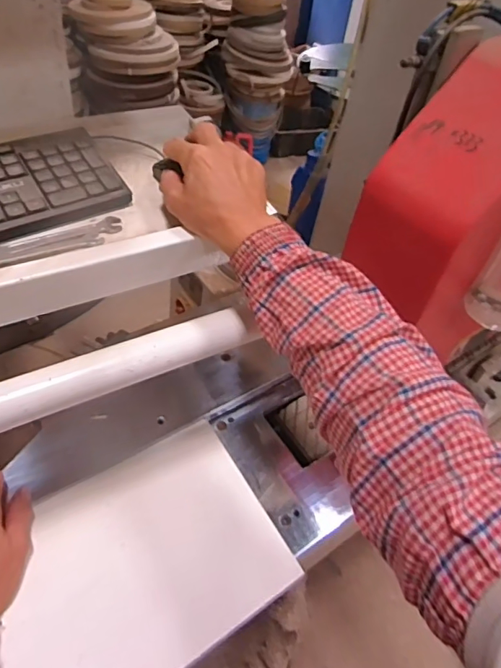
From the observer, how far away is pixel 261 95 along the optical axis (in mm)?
2229

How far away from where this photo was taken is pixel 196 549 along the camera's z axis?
0.524m

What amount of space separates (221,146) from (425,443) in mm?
310

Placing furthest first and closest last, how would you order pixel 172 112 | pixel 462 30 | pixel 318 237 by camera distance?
pixel 318 237 > pixel 172 112 > pixel 462 30

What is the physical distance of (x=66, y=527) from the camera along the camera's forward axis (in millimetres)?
526

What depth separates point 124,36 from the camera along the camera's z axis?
166.7 cm

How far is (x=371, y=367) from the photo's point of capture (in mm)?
362

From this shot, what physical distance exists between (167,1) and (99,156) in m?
1.904

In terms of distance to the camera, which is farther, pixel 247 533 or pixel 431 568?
pixel 247 533

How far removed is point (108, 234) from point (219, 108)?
6.763 ft

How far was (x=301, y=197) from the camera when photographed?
1.067m

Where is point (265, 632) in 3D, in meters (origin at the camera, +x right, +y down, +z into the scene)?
(0.016, 0.342, 0.637)

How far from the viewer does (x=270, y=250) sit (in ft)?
1.350

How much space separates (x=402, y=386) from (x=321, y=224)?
29.83 inches

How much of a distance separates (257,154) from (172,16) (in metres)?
0.795

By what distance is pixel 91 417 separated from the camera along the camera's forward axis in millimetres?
588

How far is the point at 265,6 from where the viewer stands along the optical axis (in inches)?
77.95

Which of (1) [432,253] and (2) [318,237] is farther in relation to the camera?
(2) [318,237]

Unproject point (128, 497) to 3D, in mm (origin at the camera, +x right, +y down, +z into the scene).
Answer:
(-133, 172, 561)

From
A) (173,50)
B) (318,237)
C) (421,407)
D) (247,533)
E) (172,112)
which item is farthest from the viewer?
(173,50)

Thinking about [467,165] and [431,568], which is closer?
[431,568]

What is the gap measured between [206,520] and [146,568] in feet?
0.237

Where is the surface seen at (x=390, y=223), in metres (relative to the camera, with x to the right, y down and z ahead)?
(0.141, -0.115, 0.485)
